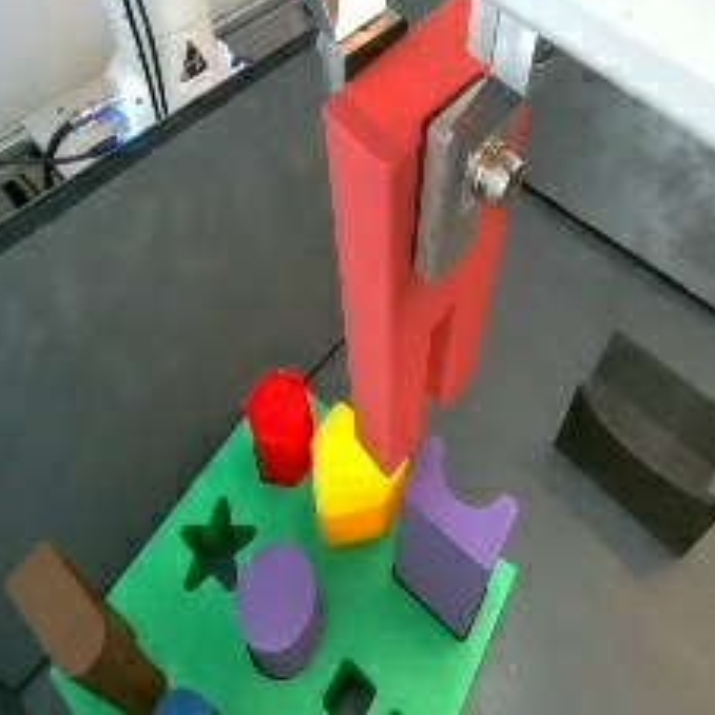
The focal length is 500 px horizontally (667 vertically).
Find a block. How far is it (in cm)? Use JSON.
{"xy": [447, 552], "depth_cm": 27.9}
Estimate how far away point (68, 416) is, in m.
0.383
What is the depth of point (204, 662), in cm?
32.9
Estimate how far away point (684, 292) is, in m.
0.555
